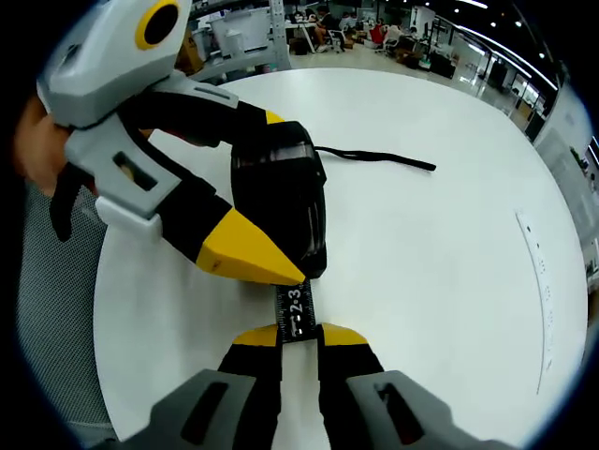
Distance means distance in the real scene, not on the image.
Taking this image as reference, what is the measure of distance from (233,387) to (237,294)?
0.095m

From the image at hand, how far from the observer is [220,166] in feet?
0.672

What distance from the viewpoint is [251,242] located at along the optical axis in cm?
7.9

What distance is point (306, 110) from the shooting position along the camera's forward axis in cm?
25.0

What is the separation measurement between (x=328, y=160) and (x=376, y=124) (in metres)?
0.108

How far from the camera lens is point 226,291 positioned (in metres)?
0.140

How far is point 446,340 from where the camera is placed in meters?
0.107

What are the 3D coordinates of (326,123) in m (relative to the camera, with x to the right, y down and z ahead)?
(0.034, -0.140, 0.229)

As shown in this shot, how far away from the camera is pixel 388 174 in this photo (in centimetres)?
18.3

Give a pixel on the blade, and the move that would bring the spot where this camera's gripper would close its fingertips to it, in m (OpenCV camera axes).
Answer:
(295, 307), offset (-0.007, -0.016, -0.013)

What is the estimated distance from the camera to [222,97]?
0.104 m

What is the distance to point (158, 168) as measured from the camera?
6.5 centimetres

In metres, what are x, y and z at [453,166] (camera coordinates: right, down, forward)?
(0.197, -0.083, 0.188)

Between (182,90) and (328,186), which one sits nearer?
(182,90)

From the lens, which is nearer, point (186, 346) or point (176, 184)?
point (176, 184)

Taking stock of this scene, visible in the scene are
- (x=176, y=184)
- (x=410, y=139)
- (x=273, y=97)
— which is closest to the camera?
(x=176, y=184)

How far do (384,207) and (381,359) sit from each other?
0.412 feet

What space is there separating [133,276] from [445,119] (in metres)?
0.519
